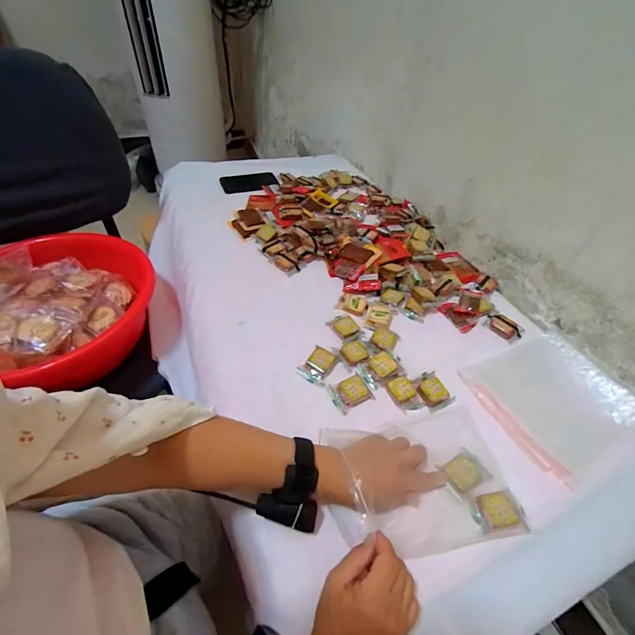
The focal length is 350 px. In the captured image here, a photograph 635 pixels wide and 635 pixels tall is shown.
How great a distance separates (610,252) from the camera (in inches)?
21.25

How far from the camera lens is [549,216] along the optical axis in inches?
23.90

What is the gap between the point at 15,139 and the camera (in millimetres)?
644

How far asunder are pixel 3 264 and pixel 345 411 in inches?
25.99

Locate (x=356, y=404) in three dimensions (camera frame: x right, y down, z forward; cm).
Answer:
(5.8, 12.9, 52.5)

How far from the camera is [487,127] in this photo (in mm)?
678

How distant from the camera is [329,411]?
0.520m

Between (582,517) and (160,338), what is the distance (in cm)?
75.7

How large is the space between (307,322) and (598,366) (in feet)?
1.609

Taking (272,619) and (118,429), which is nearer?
(118,429)

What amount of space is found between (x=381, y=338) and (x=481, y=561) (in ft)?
1.032

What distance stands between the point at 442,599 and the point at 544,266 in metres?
0.551

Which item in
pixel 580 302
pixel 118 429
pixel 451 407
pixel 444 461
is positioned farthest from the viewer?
pixel 580 302

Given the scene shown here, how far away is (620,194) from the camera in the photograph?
1.688ft

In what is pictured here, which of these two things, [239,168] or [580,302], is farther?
[239,168]

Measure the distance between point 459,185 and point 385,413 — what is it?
563 mm

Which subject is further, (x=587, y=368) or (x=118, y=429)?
(x=587, y=368)

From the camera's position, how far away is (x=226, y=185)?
3.043 ft

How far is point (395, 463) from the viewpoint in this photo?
0.422 metres

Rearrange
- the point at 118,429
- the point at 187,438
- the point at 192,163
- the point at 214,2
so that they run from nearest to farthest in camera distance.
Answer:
the point at 118,429
the point at 187,438
the point at 192,163
the point at 214,2

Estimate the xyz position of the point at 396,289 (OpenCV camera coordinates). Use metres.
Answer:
(0.157, -0.057, 0.689)

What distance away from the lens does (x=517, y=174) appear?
630mm

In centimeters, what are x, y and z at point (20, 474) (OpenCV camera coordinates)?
(-18.3, 9.6, 21.3)
